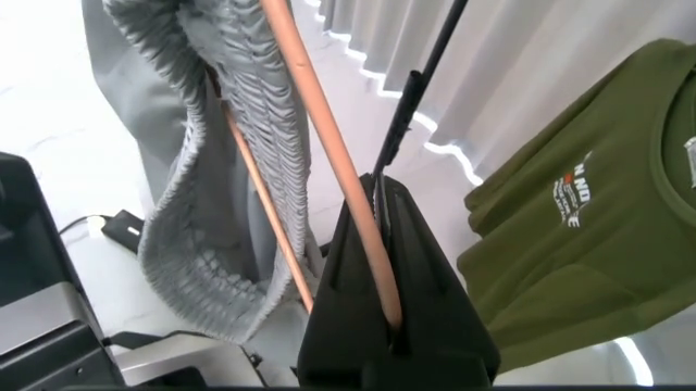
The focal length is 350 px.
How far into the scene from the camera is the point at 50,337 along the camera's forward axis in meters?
0.357

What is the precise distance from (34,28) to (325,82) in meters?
1.356

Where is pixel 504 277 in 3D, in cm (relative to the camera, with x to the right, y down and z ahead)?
(27.6, 15.3, 62.1)

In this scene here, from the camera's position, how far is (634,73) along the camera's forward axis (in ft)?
1.650

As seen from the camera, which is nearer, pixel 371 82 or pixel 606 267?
pixel 606 267

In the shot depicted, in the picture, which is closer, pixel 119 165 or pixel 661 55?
pixel 661 55

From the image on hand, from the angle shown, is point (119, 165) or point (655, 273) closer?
point (655, 273)

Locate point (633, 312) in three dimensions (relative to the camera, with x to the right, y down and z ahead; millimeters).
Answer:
(286, 122, 348)

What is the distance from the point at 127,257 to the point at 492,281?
43.67 inches

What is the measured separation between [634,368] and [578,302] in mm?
1235

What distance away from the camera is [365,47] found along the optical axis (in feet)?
6.135

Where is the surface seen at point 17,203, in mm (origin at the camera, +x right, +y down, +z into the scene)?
(-406, 16, 423)

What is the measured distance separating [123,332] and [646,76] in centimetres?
112.2

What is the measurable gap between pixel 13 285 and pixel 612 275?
66.7 centimetres

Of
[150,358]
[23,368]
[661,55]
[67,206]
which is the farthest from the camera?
[67,206]

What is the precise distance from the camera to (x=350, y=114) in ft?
5.508

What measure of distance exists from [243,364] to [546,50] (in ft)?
4.220

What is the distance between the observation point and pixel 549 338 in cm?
45.2

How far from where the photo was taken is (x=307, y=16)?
6.720 feet

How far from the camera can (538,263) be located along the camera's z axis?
0.546 metres

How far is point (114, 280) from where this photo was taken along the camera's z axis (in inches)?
43.09

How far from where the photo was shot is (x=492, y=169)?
1.514 meters

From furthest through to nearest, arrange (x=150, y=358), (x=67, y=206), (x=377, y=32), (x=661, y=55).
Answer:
(x=377, y=32), (x=67, y=206), (x=150, y=358), (x=661, y=55)
